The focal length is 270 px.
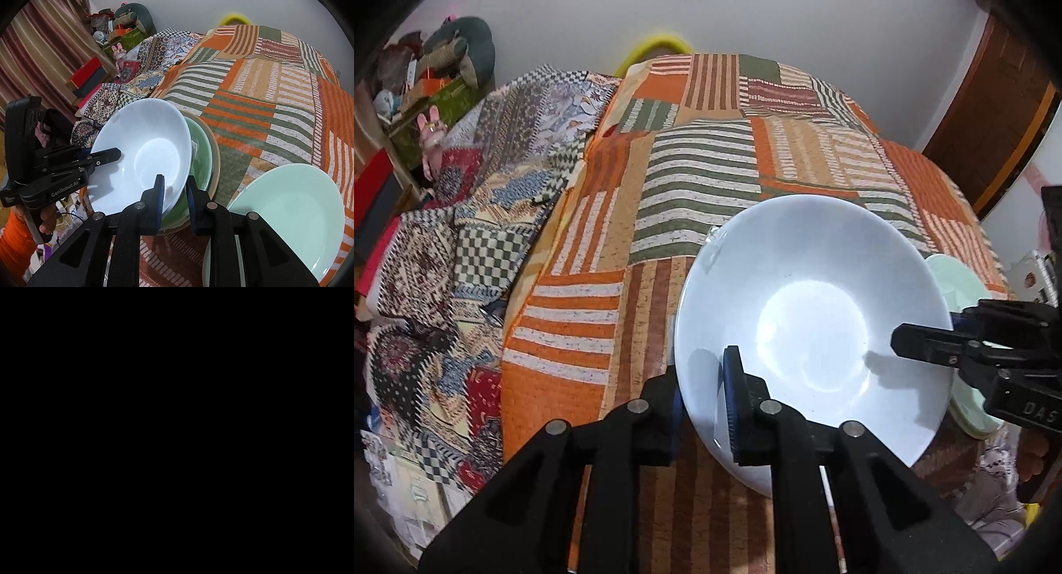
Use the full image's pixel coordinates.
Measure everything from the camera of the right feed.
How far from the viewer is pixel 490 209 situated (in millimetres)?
348

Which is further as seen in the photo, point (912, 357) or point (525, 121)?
point (525, 121)

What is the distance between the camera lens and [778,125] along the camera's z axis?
0.325m

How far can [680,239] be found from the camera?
8.49 inches

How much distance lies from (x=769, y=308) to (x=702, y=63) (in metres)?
0.698

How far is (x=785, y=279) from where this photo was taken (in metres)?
0.151

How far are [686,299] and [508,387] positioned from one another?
0.177m

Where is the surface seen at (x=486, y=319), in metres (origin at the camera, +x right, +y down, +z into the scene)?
(-0.260, 0.040, 0.237)

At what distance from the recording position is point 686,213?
0.750 ft

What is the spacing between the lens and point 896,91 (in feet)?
3.915

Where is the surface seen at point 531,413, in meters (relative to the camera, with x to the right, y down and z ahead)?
(-0.131, 0.094, 0.153)

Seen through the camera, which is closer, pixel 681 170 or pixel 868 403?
pixel 868 403

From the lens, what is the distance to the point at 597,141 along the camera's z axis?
349 millimetres

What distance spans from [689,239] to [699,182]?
73 millimetres

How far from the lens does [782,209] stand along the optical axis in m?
0.130

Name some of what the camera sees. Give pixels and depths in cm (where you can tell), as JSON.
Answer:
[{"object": "wooden door", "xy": [1001, 102]}, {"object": "pale mint plate", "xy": [961, 282]}, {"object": "striped patchwork cloth", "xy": [686, 199], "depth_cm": 23.7}, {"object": "white bowl", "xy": [814, 318], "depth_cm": 14.9}, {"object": "yellow ring", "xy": [660, 45]}]

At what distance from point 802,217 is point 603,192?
0.781ft

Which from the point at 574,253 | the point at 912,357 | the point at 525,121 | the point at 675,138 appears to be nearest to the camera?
the point at 912,357
